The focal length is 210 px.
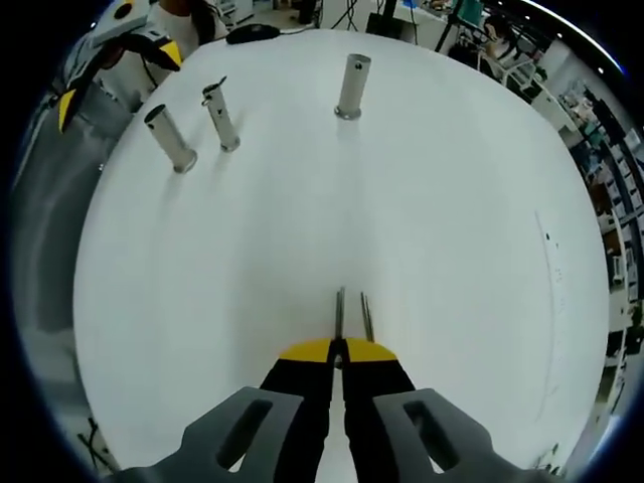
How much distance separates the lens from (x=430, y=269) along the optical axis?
5.61 inches

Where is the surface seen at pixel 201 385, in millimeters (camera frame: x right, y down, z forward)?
(-89, 95, 102)

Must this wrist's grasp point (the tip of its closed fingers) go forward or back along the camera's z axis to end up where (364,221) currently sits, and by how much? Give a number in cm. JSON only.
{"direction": "forward", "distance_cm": 2.2}

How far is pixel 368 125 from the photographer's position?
17.9cm

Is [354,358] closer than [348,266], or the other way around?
[354,358]

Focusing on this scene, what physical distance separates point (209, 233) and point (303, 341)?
9.7cm

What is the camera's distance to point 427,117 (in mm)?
197

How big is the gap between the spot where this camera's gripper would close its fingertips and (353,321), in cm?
1.7

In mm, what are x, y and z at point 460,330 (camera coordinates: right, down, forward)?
(96, 64, 131)

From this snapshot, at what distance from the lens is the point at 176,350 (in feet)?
0.35

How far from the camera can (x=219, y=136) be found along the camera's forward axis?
14.0 cm

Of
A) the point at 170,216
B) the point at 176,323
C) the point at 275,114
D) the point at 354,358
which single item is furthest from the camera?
the point at 275,114

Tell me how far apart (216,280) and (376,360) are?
0.11 meters

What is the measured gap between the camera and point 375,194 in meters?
0.15

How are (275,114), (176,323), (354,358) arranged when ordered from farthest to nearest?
1. (275,114)
2. (176,323)
3. (354,358)

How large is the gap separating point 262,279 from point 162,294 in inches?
3.21

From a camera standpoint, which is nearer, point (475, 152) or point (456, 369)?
point (456, 369)

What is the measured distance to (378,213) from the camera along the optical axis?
0.495 ft

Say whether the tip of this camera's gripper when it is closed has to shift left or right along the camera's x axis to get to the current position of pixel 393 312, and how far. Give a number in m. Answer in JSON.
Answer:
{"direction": "right", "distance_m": 0.036}

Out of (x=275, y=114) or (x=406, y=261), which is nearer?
(x=406, y=261)

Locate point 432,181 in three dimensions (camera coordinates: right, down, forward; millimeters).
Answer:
(87, -56, 166)

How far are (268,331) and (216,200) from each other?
0.331ft

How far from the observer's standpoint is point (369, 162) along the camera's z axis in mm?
164

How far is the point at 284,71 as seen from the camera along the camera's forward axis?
0.20 meters

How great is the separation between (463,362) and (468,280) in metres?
0.07

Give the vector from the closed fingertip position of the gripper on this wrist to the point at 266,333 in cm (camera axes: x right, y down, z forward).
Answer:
(-4.5, -0.8, -0.6)

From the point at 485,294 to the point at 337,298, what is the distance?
0.12 metres
